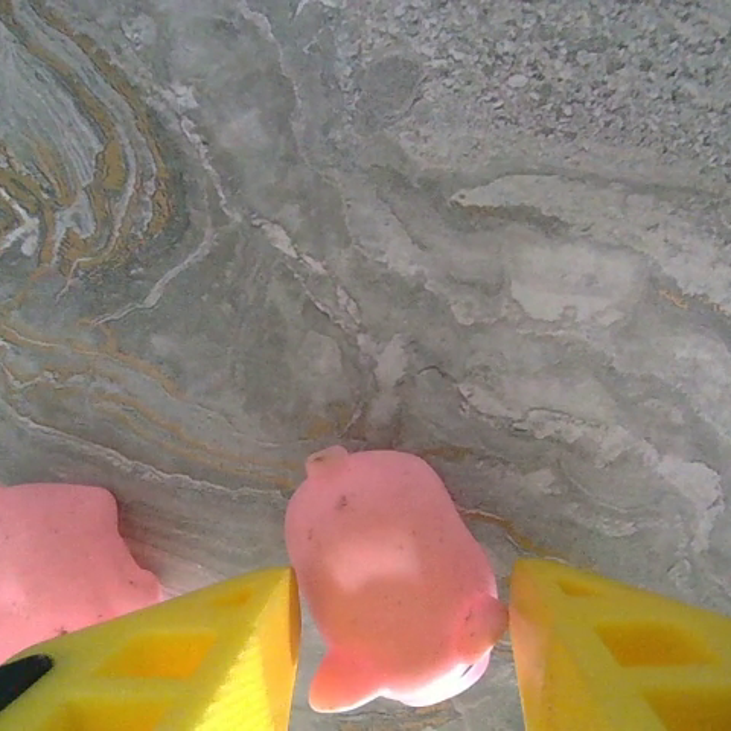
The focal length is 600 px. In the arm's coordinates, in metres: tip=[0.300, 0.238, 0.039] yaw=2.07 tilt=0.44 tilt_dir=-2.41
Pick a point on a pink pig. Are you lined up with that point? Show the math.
Pink pig: at (384, 576)
Going straight down, the gripper lands at: (404, 591)
Gap right in the picture: about -0.002 m
Gap up in the picture: about 0.005 m
Picture right, in the arm's axes = (cos(yaw), sin(yaw)) = (cos(2.07), sin(2.07)) = (-0.479, 0.878)
Picture up, in the arm's axes = (-sin(yaw), cos(yaw)) = (-0.878, -0.479)
Move = gap right * picture right + gap up * picture up = -0.002 * (-0.479, 0.878) + 0.005 * (-0.878, -0.479) = (-0.003, -0.004) m
New position = tip + move = (0.300, 0.238) + (-0.003, -0.004) = (0.297, 0.234) m
Length of the move = sqrt((-0.003)^2 + (-0.004)^2) = 0.005 m
Lined up (within 0.02 m)? 0.005 < 0.02, so yes
